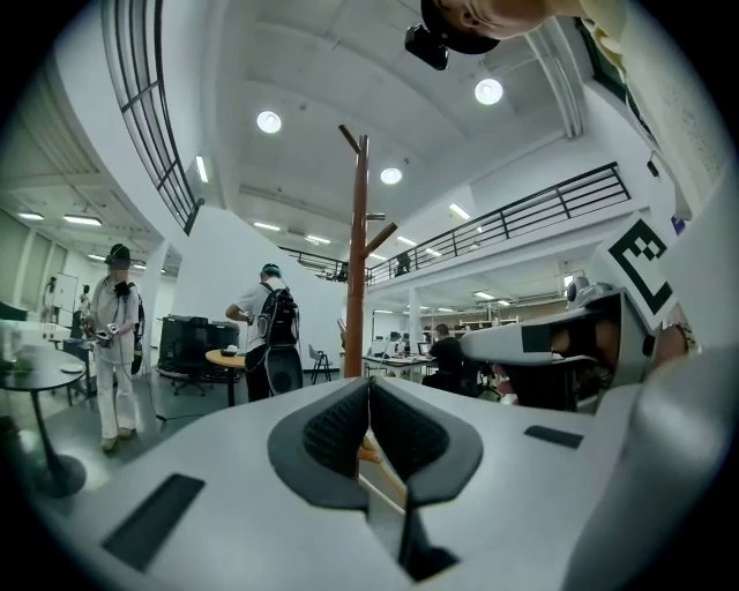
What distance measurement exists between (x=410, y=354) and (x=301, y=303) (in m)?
3.073

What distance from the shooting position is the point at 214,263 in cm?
316.7

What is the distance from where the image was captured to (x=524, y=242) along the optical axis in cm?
277.7

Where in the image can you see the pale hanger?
(387, 481)

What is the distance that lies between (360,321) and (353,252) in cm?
13.7

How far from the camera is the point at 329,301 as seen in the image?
16.341ft

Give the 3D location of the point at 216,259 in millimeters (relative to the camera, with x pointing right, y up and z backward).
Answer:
(-3539, 823, -3211)

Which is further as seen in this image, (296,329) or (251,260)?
(251,260)

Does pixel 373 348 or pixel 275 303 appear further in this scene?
pixel 373 348

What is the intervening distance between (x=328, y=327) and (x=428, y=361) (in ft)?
10.383

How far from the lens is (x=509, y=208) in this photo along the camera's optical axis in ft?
10.484

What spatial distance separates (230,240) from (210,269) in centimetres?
85.0

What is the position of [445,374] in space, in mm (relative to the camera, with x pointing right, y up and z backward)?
(1014, -1086, -2143)

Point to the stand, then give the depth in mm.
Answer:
(358, 267), 334 mm

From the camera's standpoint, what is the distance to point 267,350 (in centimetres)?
123.3

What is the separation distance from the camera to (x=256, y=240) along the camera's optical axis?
3905mm

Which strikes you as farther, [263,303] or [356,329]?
[263,303]

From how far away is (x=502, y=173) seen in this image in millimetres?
3515

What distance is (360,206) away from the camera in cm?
36.6
